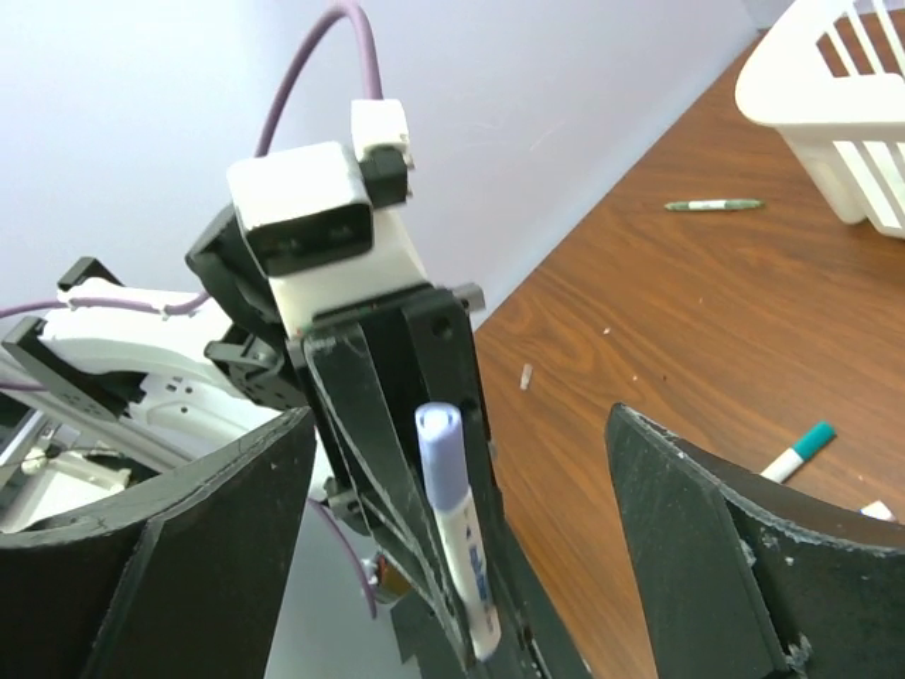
(1) If the goal is to get the green pen at (730,204) farther from the photo's vertical midline, should I tap its right or left side?
Solution: Left.
(2) Measuring in pixels up from the bottom edge of the photo, is the green pen at (730,204) at a lesser height than the pen cap at (439,420)?
Solution: No.
(3) Someone behind the camera is looking at the pen cap at (439,420). Which way should they turn their head to see the green pen at (730,204), left or right?
Solution: Right.
